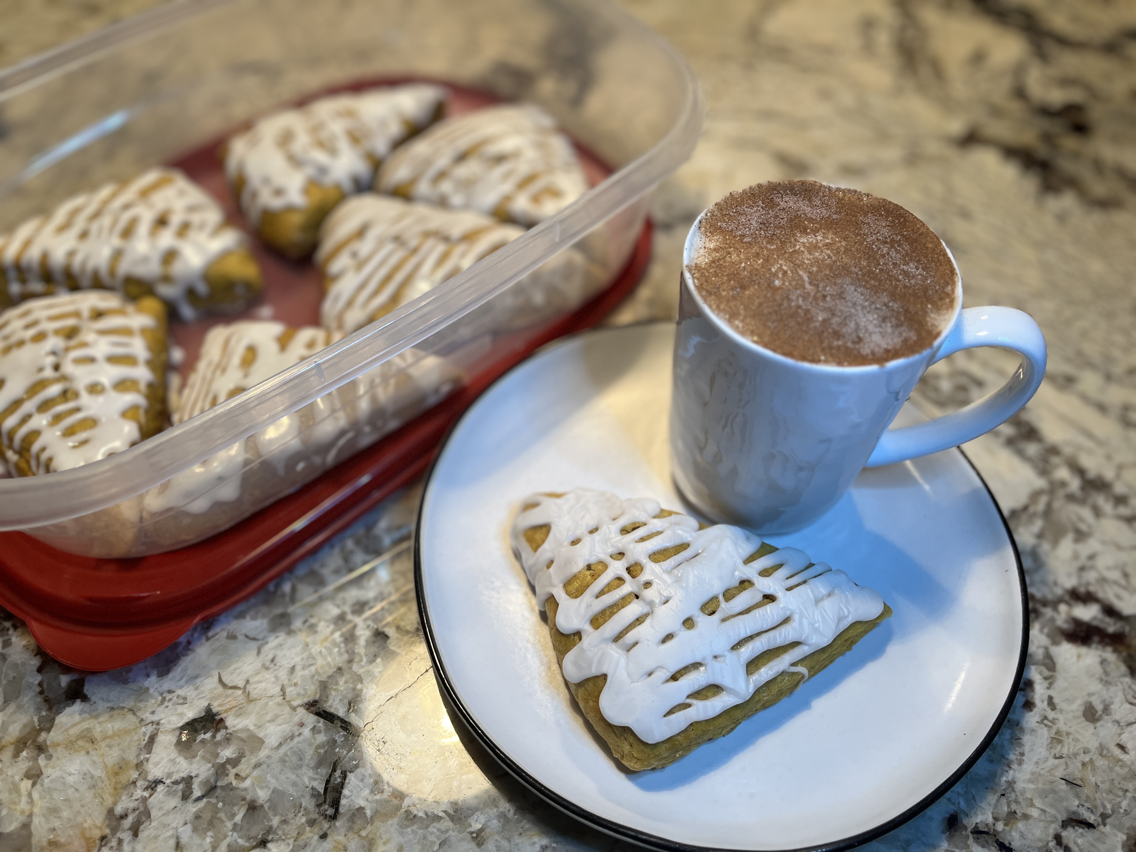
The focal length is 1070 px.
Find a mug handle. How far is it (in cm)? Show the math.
Location: (985, 408)
Edges: (880, 465), (1033, 319)
Apparent size = √((1033 - 880)² + (465 - 319)²) = 211 px
Real size ≈ 6.3 cm
Depth = focal length · real size / apparent size = 1070 · 6.3 / 211 = 31.9 cm
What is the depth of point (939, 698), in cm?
32.7
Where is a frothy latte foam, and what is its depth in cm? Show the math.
Location: (825, 274)
Edges: (695, 244), (954, 303)
Apparent size = √((954 - 695)² + (303 - 244)²) = 266 px
Real size ≈ 7.7 cm
Depth = focal length · real size / apparent size = 1070 · 7.7 / 266 = 31.0 cm
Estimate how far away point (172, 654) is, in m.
0.358
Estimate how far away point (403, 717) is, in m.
0.346
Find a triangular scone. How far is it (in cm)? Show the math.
Location: (677, 618)
Edges: (527, 574), (834, 659)
Apparent size = √((834 - 527)² + (659 - 574)²) = 319 px
Real size ≈ 9.7 cm
Depth = focal length · real size / apparent size = 1070 · 9.7 / 319 = 32.5 cm
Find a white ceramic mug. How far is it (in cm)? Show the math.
Location: (813, 411)
Edges: (670, 439), (1042, 370)
Apparent size = √((1042 - 670)² + (439 - 370)²) = 378 px
Real size ≈ 11.3 cm
Depth = focal length · real size / apparent size = 1070 · 11.3 / 378 = 32.0 cm
